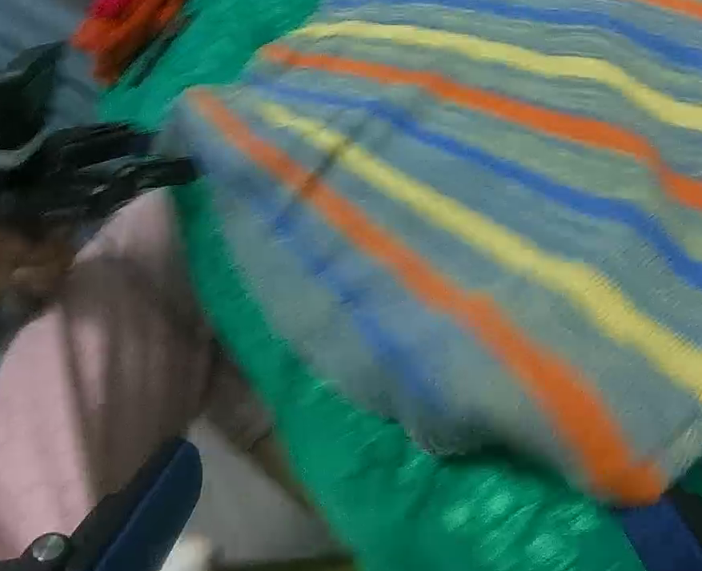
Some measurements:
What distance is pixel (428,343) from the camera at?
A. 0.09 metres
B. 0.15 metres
B.
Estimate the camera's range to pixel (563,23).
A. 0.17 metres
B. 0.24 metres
A.
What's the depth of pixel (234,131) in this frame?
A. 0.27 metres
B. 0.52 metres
A.
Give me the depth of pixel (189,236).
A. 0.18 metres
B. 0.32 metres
B.
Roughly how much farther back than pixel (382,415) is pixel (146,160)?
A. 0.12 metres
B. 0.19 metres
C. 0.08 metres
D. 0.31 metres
A.
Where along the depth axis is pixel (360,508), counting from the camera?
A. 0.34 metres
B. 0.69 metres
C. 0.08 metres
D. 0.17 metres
D.
